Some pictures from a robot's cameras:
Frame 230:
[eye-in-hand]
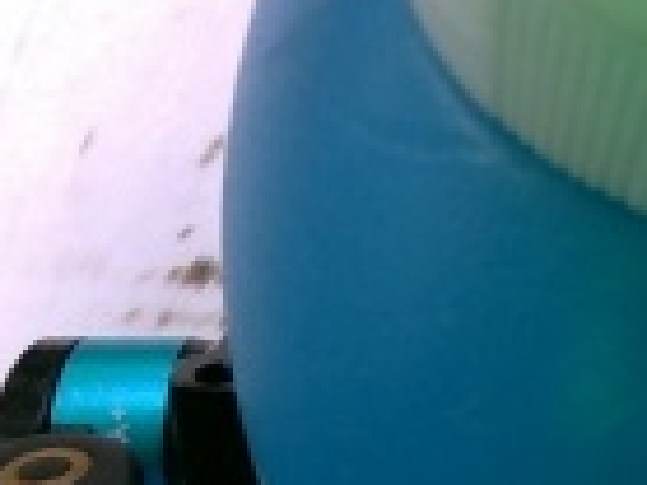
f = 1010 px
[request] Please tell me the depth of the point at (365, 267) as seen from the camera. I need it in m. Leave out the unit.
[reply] 0.068
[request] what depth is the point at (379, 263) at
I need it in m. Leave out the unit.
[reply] 0.067
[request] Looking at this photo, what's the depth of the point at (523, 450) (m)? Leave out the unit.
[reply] 0.063
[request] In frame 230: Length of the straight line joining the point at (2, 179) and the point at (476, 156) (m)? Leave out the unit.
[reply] 0.207
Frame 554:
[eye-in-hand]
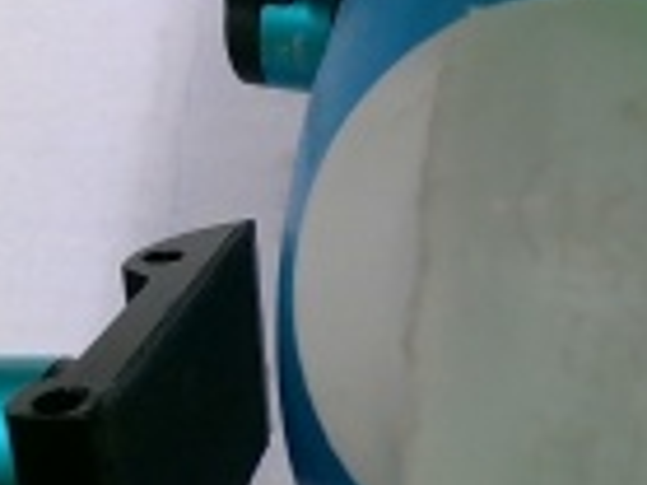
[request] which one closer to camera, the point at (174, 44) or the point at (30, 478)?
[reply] point at (30, 478)
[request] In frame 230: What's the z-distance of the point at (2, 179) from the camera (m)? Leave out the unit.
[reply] 0.253
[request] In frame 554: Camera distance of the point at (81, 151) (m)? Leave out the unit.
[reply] 0.344
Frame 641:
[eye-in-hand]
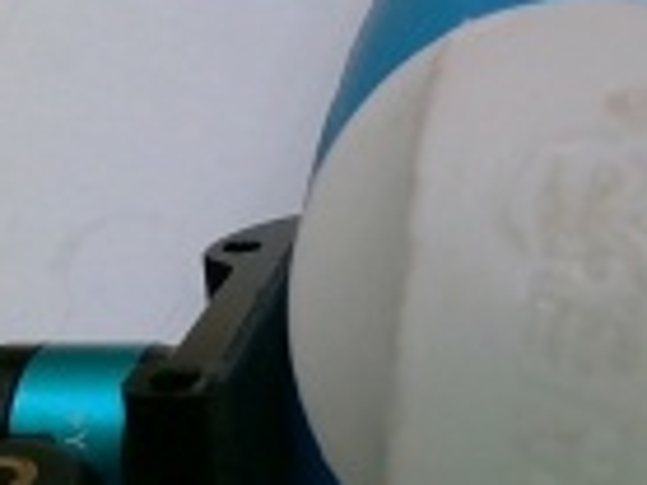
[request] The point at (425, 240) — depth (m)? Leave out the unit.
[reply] 0.068
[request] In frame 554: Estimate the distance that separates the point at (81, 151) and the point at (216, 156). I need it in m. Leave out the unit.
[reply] 0.044
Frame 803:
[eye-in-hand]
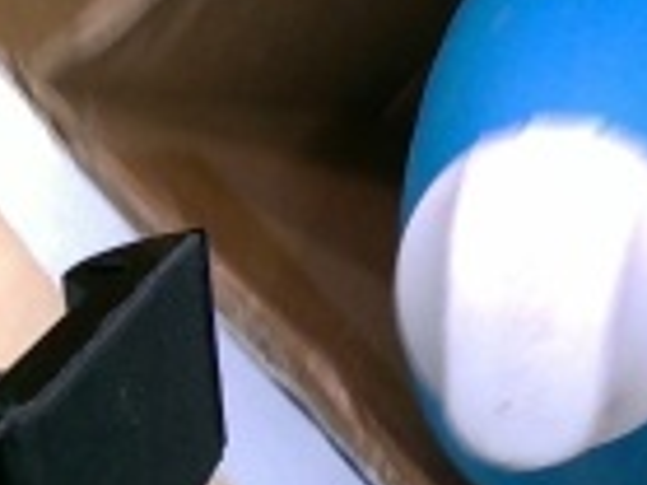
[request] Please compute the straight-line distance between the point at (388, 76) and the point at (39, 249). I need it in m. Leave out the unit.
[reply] 0.157
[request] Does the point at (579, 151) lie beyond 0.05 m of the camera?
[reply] Yes
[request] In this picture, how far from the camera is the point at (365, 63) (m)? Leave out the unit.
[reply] 0.250
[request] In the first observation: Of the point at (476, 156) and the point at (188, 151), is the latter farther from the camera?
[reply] Yes
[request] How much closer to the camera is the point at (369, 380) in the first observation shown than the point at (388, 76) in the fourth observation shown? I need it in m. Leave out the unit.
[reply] 0.206
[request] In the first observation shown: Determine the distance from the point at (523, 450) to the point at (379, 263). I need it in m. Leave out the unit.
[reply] 0.015
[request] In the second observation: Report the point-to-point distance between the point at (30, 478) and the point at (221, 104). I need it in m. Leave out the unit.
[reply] 0.265
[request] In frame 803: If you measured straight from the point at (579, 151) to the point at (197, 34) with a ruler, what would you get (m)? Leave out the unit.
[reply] 0.094
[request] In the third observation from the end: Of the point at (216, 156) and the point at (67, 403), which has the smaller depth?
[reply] point at (67, 403)
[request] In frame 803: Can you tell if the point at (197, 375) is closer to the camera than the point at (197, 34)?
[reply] Yes
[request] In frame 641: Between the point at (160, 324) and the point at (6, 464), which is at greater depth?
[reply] point at (160, 324)
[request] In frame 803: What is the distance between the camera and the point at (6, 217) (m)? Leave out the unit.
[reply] 0.374
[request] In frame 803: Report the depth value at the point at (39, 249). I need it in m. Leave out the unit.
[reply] 0.371
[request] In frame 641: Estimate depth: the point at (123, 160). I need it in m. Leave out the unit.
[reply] 0.423
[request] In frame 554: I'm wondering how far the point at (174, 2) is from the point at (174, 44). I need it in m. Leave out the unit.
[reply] 0.014
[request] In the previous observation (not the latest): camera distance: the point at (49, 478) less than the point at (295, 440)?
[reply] Yes
